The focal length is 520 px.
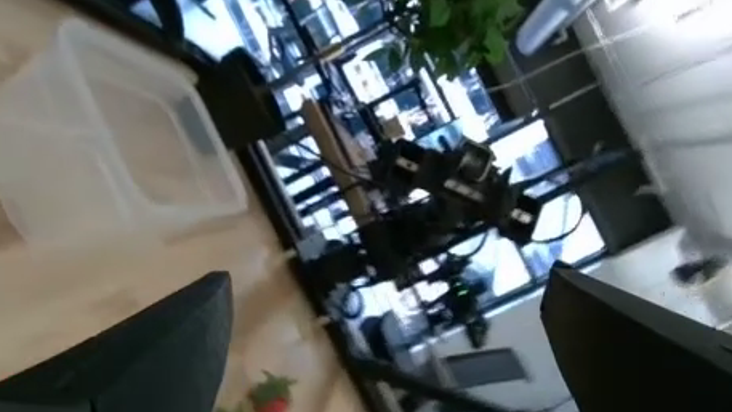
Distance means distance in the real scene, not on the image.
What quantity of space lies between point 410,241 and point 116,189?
0.518m

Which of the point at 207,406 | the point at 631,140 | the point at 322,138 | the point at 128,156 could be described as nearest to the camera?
the point at 207,406

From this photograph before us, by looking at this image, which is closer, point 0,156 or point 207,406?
point 207,406

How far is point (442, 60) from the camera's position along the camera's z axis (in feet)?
2.074

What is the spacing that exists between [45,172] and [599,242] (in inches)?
201.60

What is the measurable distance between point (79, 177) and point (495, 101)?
4.795 meters

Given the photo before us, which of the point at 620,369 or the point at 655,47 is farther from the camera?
the point at 655,47

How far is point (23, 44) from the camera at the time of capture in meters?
0.365

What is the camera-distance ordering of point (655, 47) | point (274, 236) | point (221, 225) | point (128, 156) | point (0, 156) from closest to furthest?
1. point (0, 156)
2. point (128, 156)
3. point (221, 225)
4. point (274, 236)
5. point (655, 47)

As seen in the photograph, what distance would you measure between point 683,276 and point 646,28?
2.162 meters

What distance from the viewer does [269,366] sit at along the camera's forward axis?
52.1 cm

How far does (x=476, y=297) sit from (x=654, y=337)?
218.2cm

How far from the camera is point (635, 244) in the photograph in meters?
4.791

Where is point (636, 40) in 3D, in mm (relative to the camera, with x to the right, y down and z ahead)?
(2067, -1266, 4060)

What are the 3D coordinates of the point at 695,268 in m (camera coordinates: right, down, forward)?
(2.771, 0.525, 4.508)

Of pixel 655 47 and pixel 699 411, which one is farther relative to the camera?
pixel 655 47

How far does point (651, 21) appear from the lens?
380.5 centimetres

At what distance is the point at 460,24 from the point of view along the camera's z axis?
594mm

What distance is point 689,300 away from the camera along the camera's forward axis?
4.690m

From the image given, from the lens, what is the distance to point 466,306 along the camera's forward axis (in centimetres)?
211.2

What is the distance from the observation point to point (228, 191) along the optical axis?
40.8 cm

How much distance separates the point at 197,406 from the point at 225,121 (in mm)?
548

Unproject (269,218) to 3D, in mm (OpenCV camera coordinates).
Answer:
(-142, 19, 757)
